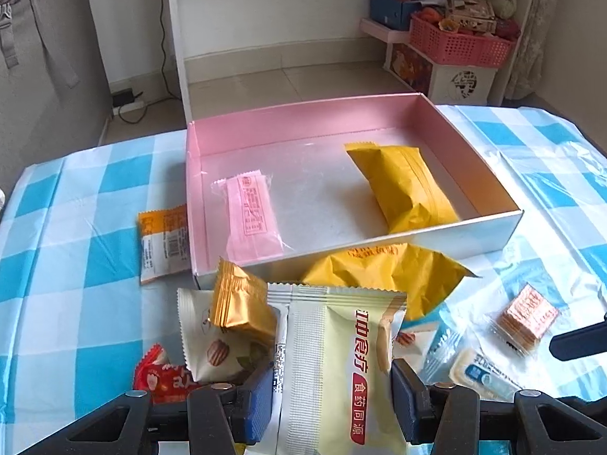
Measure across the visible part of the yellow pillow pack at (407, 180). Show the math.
True span ~ 5.1 cm
Opposite edges: (374, 197), (429, 169)
Span in the image = sqrt((429 - 374)**2 + (197 - 169)**2) = 62 px
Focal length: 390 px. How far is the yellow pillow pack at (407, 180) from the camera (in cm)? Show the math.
Distance from the camera = focal length * true span / span in the image = 390 * 5.1 / 62 = 32.1 cm
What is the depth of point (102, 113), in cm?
87.2
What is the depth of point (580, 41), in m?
0.823
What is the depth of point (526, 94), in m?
1.103
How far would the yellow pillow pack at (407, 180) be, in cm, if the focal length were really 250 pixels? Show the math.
Distance from the camera = focal length * true span / span in the image = 250 * 5.1 / 62 = 20.6 cm
